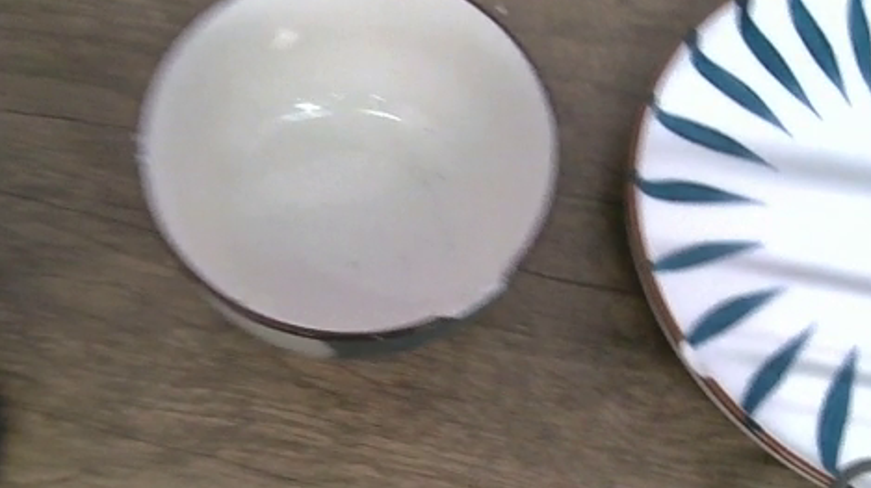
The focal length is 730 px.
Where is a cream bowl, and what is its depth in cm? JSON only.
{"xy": [350, 134], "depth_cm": 25.2}
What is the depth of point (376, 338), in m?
0.183
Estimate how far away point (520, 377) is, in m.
0.243
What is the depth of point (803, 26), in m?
0.265
